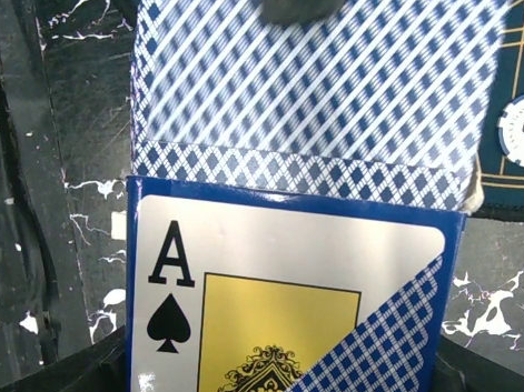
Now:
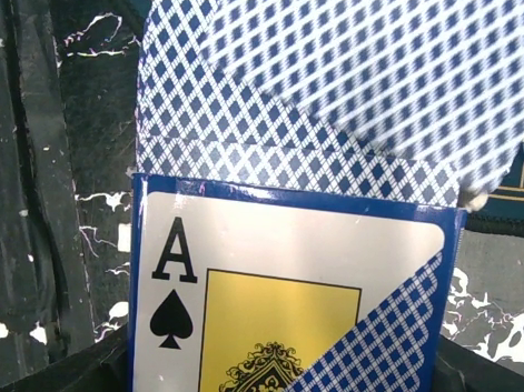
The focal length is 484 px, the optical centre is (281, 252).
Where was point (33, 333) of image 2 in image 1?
[24, 323]
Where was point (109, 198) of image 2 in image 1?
[101, 185]
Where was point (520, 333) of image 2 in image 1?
[496, 309]
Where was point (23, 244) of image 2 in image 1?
[10, 234]
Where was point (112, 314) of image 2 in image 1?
[107, 302]
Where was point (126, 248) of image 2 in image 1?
[120, 236]
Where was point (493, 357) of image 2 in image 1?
[472, 331]
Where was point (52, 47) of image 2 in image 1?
[35, 28]
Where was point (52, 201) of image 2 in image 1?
[38, 188]
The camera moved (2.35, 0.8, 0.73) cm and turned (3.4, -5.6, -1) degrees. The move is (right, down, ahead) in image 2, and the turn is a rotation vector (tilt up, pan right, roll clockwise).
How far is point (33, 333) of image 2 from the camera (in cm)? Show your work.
Match in image 1: (24, 323)
Lens distortion: small
Without the rotation = (24, 323) rotated by (-3.4, 5.6, 1) degrees = (78, 345)
Shift in x = 78 - 33 = 45 px
Pixels from centre = 78 - 281 = -203 px
Depth = (focal length * move right - pixels from centre * move ahead) / shift = (484 * 2.35 - (-203) * 0.73) / 45 = (1137.4 - (-148.19)) / 45 = 1285.59 / 45 = 28.6 cm
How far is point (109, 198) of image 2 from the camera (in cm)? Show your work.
Match in image 1: (101, 185)
Lens distortion: small
Without the rotation = (101, 185) rotated by (-3.4, 5.6, 1) degrees = (155, 213)
Shift in x = 155 - 109 = 46 px
Pixels from centre = 155 - 281 = -126 px
Depth = (focal length * move right - pixels from centre * move ahead) / shift = (484 * 2.35 - (-126) * 0.73) / 46 = (1137.4 - (-91.98)) / 46 = 1229.38 / 46 = 26.7 cm
